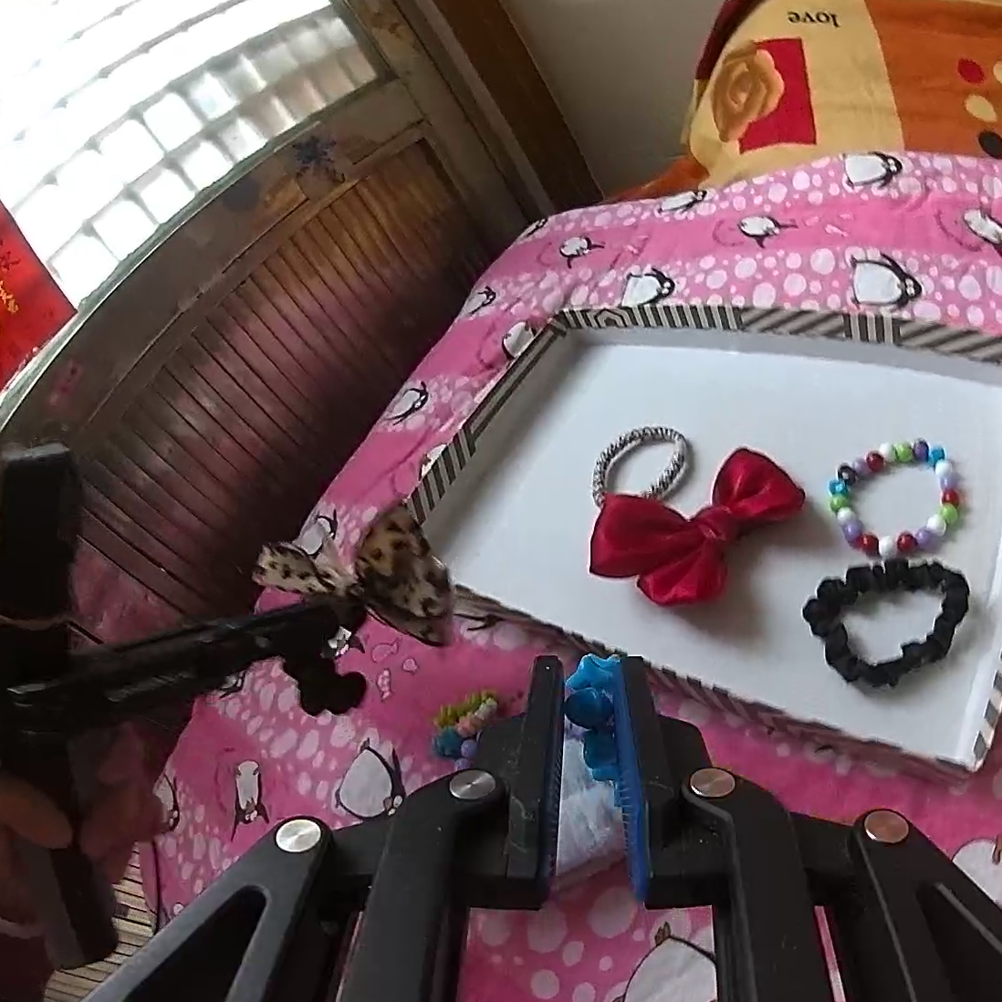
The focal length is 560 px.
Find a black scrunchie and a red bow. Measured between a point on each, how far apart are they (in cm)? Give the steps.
Black scrunchie: pixel (881, 578), depth ≈ 21.8 cm
Red bow: pixel (639, 537), depth ≈ 26.9 cm
Offset in the image plane ≈ 10.3 cm
Depth offset = 26.9 − 21.8 = 5.1 cm
Total distance = √(offset in the image plane² + depth offset²) = √(10.3² + 5.1²) = 11.5 cm
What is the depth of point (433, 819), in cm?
6.4
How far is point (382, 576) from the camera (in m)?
0.224
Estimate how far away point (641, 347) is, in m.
0.397
